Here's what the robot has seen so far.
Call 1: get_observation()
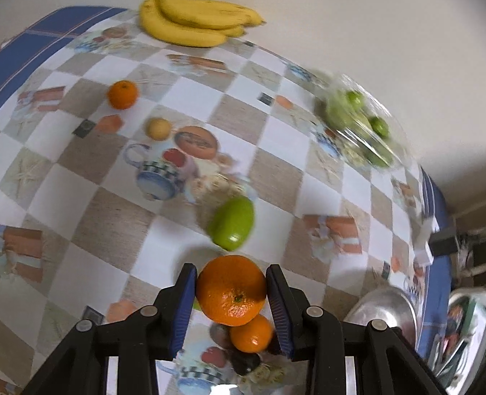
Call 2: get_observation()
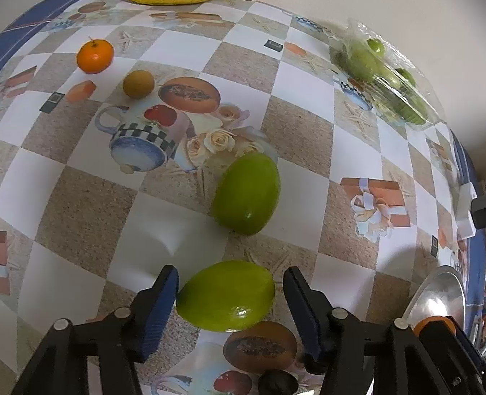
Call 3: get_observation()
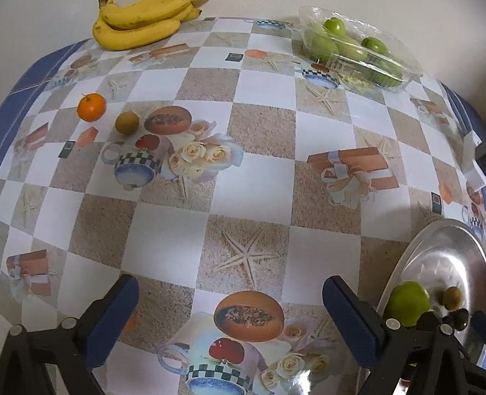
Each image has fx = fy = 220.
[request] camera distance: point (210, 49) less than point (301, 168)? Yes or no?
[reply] no
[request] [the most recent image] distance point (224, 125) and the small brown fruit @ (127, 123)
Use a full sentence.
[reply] The distance separating point (224, 125) and the small brown fruit @ (127, 123) is roughly 10.1 centimetres.
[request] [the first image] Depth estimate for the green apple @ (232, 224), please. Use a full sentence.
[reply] Along the camera's viewing axis, the green apple @ (232, 224) is 18.5 centimetres out.
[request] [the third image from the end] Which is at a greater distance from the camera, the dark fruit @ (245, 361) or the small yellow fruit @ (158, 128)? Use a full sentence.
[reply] Between the dark fruit @ (245, 361) and the small yellow fruit @ (158, 128), the object deeper in the scene is the small yellow fruit.
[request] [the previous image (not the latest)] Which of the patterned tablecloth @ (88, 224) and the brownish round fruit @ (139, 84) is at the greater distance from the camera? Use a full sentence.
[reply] Ranking the patterned tablecloth @ (88, 224) and the brownish round fruit @ (139, 84) by depth, the farther comes out as the brownish round fruit.
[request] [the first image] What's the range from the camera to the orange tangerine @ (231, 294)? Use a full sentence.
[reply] Along the camera's viewing axis, the orange tangerine @ (231, 294) is 9.9 centimetres out.
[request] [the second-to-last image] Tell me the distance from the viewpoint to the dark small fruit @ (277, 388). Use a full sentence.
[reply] The depth of the dark small fruit @ (277, 388) is 9.8 centimetres.
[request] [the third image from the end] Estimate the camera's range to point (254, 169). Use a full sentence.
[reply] By my estimate, point (254, 169) is 24.9 centimetres from the camera.
